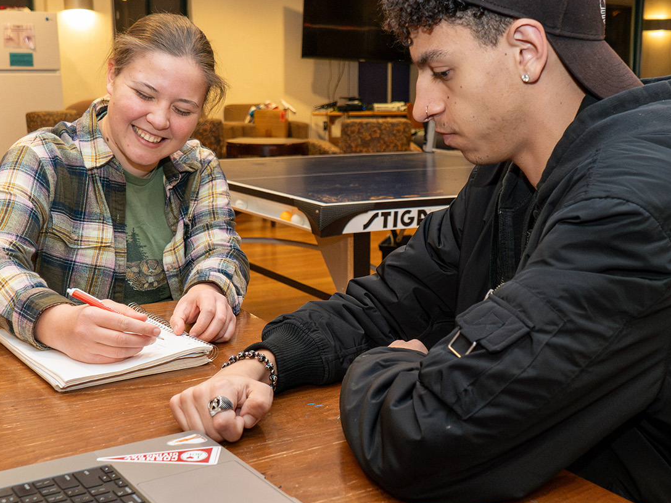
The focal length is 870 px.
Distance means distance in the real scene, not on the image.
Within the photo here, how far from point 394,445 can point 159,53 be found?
3.56ft

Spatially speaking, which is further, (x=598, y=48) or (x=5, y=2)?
(x=5, y=2)

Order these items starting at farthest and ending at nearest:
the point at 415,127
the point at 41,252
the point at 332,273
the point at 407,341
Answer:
the point at 415,127
the point at 332,273
the point at 41,252
the point at 407,341

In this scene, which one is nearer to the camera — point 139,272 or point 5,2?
point 139,272

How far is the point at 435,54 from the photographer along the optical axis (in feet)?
3.33

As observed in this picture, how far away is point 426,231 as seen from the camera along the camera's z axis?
52.6 inches

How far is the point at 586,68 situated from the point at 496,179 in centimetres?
27

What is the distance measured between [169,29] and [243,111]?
8963 millimetres

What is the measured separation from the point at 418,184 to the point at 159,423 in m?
2.23

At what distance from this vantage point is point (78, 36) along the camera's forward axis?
9.42 metres

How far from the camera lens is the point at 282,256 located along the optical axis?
19.4 feet

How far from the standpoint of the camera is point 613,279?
760 mm

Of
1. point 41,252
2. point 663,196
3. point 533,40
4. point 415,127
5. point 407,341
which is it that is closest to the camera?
point 663,196

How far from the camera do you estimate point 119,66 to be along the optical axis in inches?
66.2

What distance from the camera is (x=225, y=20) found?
34.5ft

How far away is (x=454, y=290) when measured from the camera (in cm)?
130

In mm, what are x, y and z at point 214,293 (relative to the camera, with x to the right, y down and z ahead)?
(-199, 69, 1450)

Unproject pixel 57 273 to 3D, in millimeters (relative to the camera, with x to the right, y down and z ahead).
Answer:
(-519, 42, 1651)

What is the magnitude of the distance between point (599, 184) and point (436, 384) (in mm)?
245

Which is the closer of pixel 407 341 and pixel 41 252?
pixel 407 341

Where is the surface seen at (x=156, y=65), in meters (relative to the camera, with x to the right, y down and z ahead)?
(-0.33, -0.34, 1.63)

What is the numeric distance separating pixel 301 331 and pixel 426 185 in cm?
199

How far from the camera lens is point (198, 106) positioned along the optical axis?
1707mm
